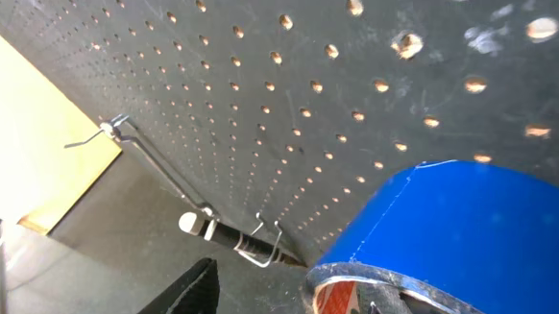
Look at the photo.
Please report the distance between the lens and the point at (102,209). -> 82.1 centimeters
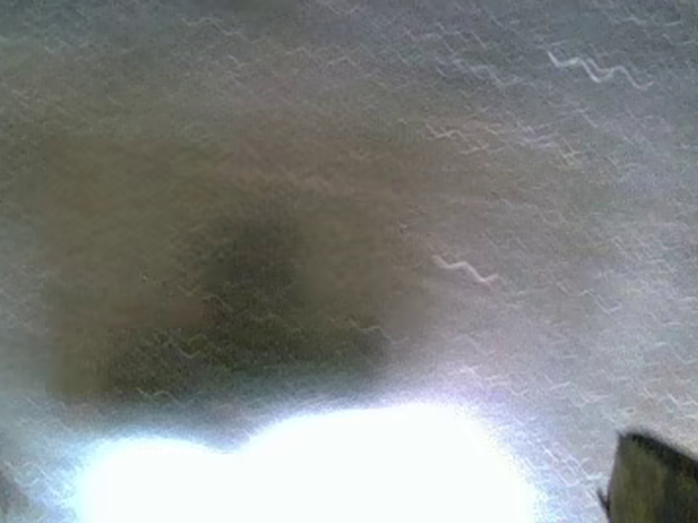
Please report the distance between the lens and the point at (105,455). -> 17.1 centimeters
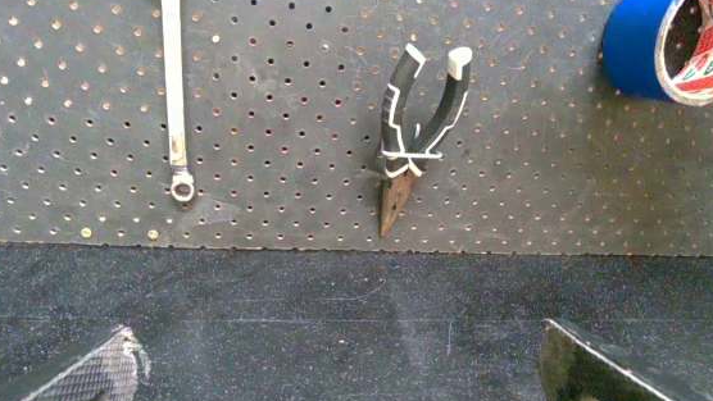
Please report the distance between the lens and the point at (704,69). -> 33.4 centimeters
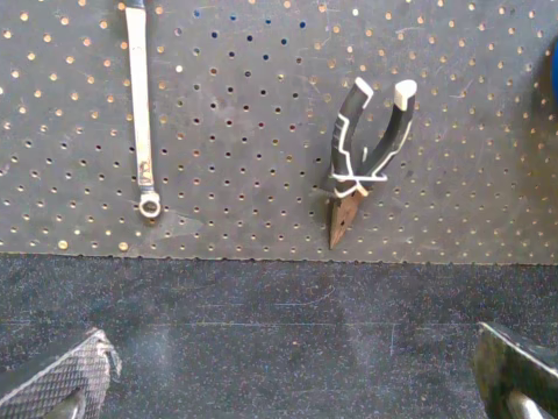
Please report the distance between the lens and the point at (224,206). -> 35.1 centimeters
